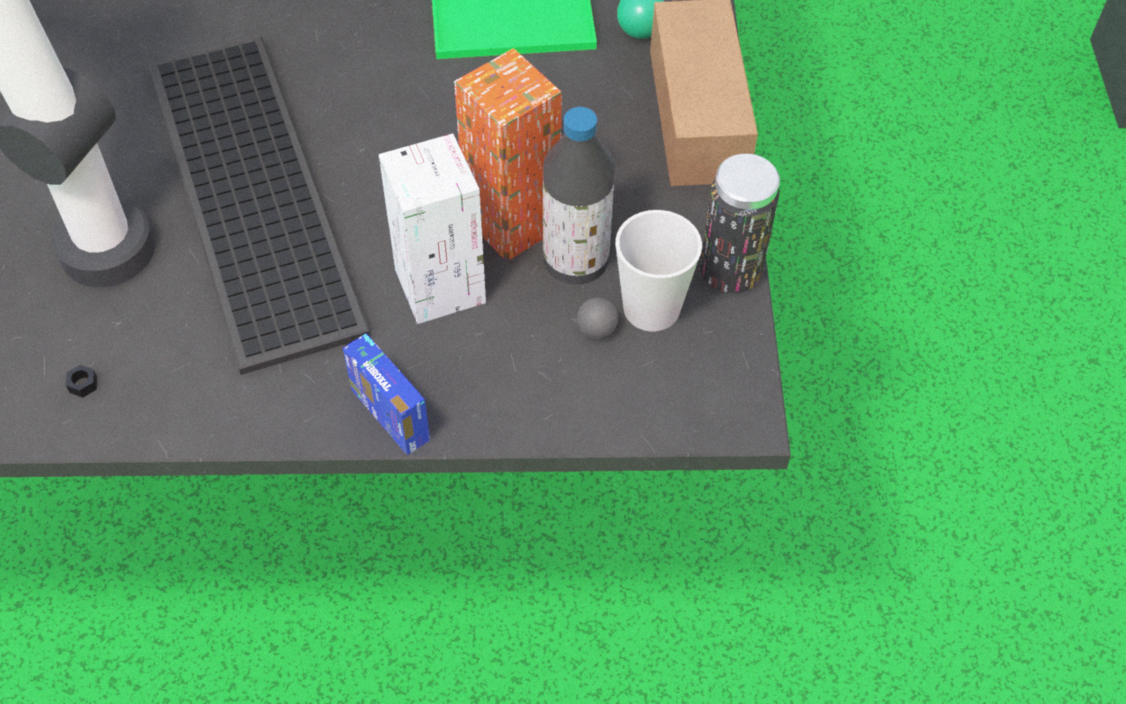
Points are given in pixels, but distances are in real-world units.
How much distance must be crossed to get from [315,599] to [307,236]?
2.322 ft

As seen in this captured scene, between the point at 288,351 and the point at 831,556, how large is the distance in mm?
966

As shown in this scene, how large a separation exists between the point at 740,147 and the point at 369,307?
16.33 inches

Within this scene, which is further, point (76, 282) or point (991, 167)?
point (991, 167)

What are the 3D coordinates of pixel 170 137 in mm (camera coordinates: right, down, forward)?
(-423, -230, 1517)

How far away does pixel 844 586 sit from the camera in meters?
1.989

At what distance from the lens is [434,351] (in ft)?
4.530

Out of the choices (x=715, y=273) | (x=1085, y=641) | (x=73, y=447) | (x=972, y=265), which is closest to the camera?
(x=73, y=447)

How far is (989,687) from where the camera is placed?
1.909m

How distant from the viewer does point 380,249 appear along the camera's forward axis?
4.759 ft

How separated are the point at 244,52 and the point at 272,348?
1.338ft

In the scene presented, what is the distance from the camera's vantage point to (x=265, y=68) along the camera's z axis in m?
1.574

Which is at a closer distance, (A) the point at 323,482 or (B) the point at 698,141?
(B) the point at 698,141

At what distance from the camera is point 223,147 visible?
4.933ft

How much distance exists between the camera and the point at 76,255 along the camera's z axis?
139.8 cm

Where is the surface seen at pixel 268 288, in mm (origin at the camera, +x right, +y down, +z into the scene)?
(-292, -63, 1400)

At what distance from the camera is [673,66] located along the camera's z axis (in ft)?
4.908
